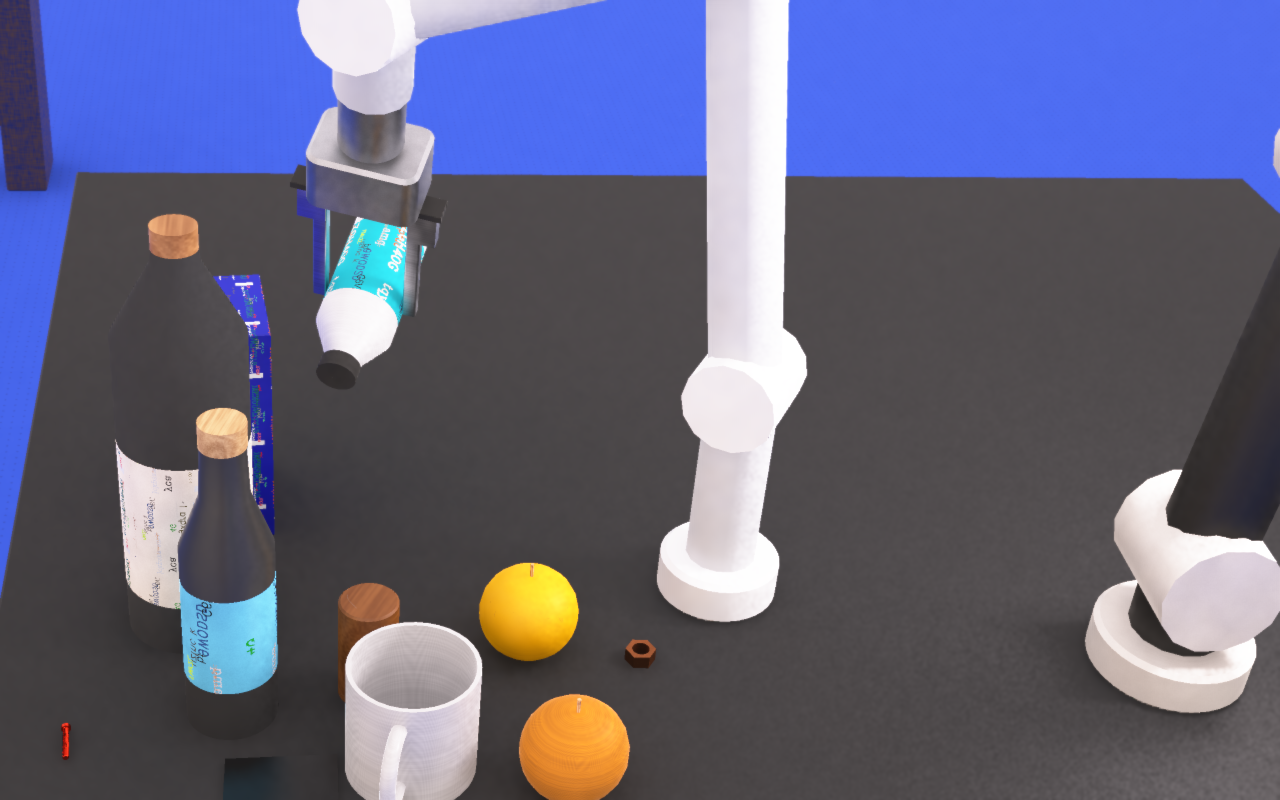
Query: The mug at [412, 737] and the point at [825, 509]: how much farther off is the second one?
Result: My estimate is 1.2 ft.
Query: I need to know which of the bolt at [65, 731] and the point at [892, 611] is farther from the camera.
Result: The point at [892, 611] lies farther out.
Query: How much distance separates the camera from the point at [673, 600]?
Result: It's 4.3 ft away.
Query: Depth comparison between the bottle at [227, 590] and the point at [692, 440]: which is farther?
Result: The point at [692, 440] is further away.
